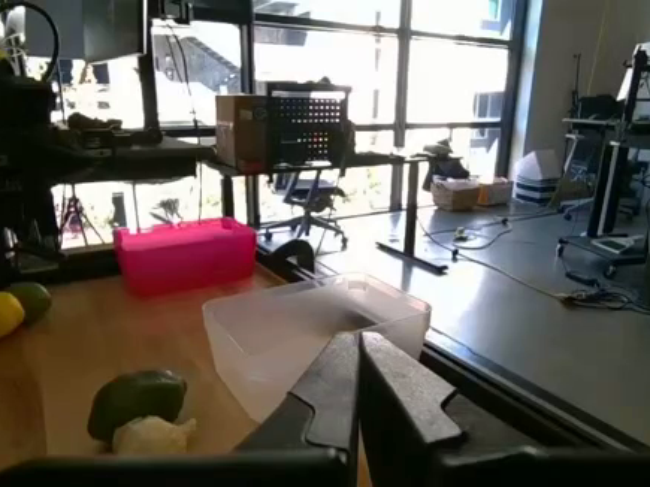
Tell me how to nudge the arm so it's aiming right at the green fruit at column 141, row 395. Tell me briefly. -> Roughly 14.0cm to the left and 15.4cm down.
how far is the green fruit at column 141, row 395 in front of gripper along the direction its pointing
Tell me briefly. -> About 20.5cm.
